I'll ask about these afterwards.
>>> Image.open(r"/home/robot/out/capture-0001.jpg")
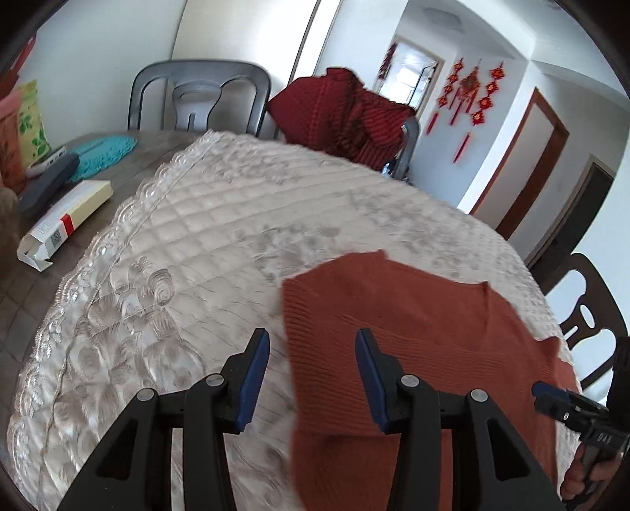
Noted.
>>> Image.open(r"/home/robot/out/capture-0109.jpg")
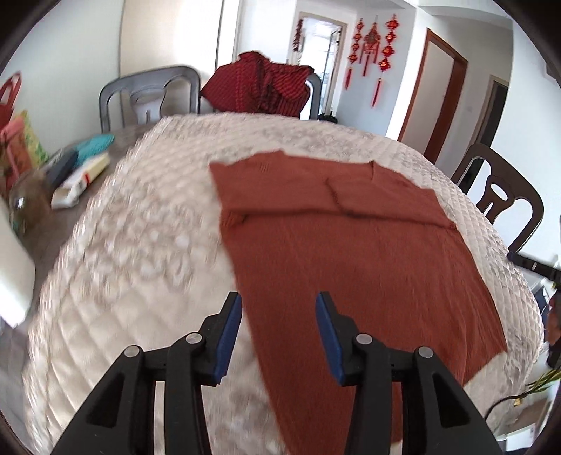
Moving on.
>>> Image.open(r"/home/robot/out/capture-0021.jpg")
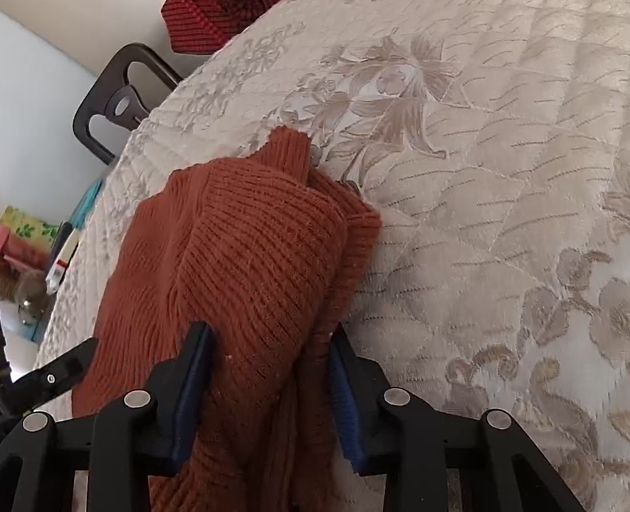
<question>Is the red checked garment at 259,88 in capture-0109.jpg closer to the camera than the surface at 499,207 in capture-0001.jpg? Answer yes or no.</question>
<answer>yes</answer>
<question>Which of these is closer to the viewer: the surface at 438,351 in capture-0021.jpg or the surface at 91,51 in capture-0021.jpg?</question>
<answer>the surface at 438,351 in capture-0021.jpg</answer>
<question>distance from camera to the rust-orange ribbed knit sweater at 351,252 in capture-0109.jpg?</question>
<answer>8 inches</answer>
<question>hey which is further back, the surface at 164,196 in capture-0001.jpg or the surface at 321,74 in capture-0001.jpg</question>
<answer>the surface at 321,74 in capture-0001.jpg</answer>
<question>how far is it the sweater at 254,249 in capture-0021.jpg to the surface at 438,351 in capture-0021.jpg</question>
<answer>3 inches</answer>
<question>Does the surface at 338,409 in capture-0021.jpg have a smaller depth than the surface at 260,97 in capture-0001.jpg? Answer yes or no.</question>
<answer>yes</answer>
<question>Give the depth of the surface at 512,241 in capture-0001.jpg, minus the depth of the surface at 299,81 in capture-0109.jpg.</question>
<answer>60 inches</answer>
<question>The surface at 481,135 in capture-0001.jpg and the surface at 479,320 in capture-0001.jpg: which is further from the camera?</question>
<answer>the surface at 481,135 in capture-0001.jpg</answer>
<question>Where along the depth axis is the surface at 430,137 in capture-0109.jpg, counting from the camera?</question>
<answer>85 inches</answer>
